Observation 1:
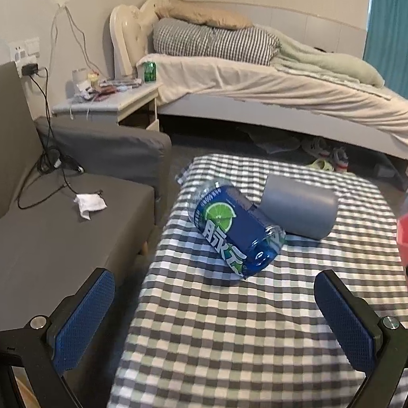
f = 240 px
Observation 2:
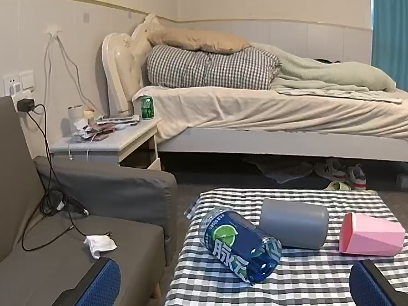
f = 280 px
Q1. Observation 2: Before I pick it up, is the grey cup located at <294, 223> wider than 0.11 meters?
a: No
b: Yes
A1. a

